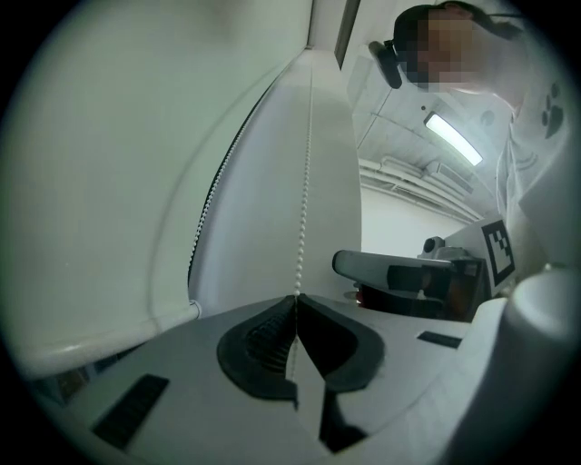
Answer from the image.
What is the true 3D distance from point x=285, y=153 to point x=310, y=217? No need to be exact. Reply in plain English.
Just about 122 mm.

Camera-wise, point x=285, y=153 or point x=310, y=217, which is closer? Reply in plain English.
Point x=310, y=217.

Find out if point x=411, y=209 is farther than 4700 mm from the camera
No

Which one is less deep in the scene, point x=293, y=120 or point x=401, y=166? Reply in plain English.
Should be point x=293, y=120.

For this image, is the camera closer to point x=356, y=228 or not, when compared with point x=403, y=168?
Yes

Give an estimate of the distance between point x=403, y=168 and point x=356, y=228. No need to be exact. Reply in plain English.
They're about 2288 mm apart.

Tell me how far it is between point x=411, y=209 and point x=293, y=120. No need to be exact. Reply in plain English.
It comes to 2718 mm.

